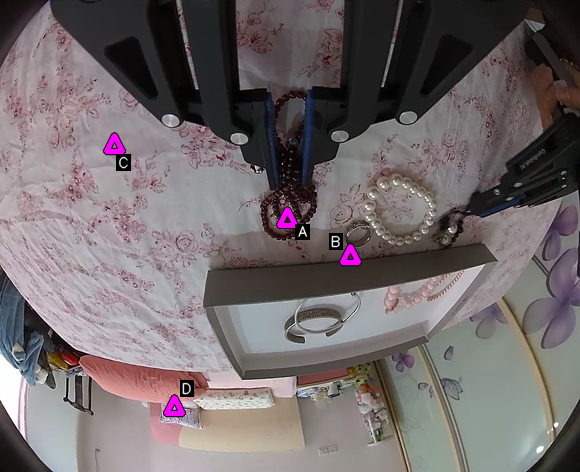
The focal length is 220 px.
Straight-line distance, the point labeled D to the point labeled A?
about 222.7 cm

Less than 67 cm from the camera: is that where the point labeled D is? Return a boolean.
false

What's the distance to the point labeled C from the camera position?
about 9.4 cm

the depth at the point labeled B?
about 18.0 cm

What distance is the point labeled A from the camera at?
about 14.8 cm

